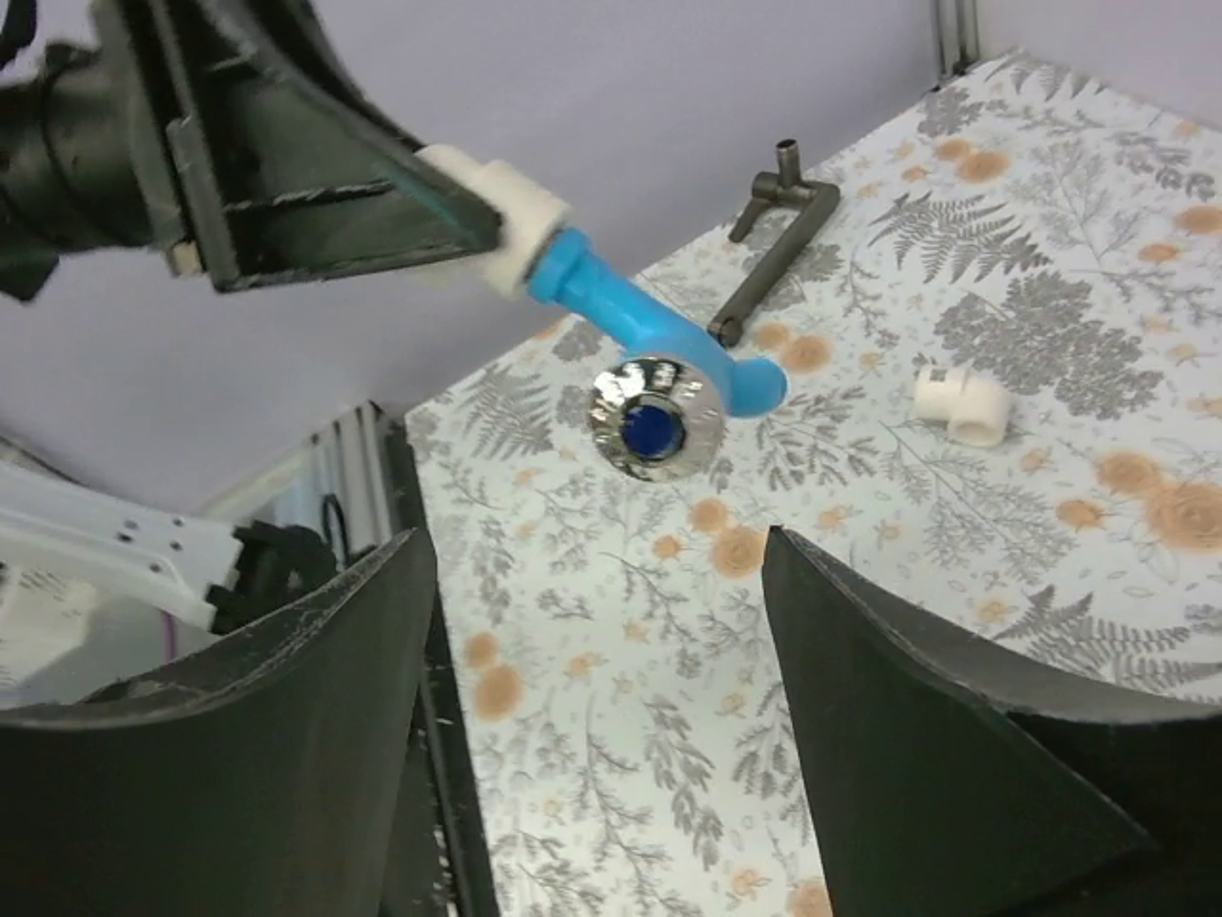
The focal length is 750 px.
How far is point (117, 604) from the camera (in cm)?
80.9
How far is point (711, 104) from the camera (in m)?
0.734
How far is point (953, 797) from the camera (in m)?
0.069
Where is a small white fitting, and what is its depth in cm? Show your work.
Location: (961, 400)
Opposite edges: (949, 436), (973, 374)
Size in pixels = √((973 - 949)² + (436 - 374)²) = 66 px
Real size ≈ 4.3 cm
Distance from the camera = focal length × real size / size in pixels = 750 × 4.3 / 66 = 48.9 cm
